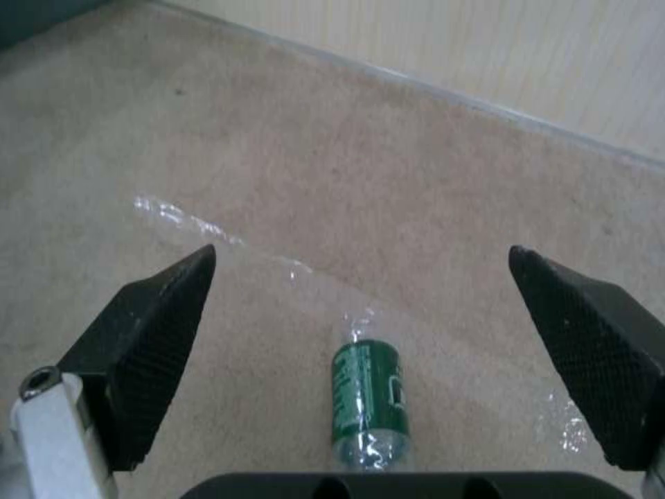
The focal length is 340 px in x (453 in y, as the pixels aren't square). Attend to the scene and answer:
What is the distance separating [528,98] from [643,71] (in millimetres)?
147

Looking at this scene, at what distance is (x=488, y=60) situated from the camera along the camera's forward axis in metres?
0.538

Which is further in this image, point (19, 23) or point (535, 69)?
point (19, 23)

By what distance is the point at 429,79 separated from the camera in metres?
0.574

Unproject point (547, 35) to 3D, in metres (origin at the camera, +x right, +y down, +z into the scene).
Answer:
(0.319, -0.245, 0.504)

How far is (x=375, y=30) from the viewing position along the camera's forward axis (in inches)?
22.10

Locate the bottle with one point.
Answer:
(368, 396)

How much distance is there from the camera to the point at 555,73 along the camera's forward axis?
20.60 inches

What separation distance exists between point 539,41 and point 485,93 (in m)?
0.088

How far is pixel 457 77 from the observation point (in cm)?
56.1

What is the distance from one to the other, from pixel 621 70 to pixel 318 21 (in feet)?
1.535

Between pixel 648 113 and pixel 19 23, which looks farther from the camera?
pixel 19 23

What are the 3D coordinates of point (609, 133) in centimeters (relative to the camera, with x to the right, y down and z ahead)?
(44.2, -14.6, 54.2)

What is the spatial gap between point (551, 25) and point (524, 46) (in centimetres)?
3.7

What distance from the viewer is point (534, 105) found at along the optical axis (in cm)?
55.2

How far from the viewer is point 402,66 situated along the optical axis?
22.65 inches

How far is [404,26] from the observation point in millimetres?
547
